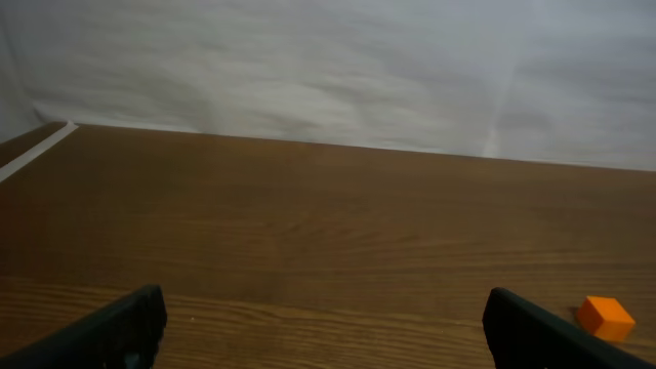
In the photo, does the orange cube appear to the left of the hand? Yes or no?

No

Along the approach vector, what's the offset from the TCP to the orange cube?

13.9 centimetres

